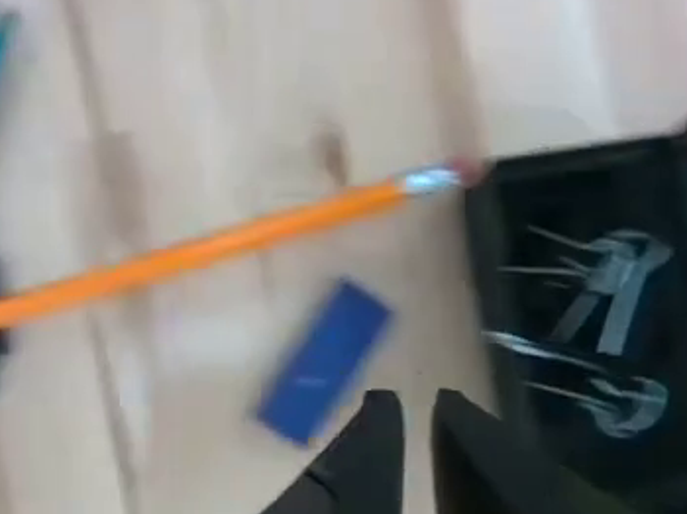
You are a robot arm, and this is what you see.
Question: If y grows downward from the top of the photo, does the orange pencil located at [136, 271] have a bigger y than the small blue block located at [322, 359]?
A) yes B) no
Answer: B) no

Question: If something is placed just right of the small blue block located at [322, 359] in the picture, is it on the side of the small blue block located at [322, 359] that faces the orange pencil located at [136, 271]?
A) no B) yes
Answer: A) no

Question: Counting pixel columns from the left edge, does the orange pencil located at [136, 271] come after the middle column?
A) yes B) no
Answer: B) no

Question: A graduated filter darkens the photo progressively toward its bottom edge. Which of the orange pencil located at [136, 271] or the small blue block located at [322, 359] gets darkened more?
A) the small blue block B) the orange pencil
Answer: A) the small blue block

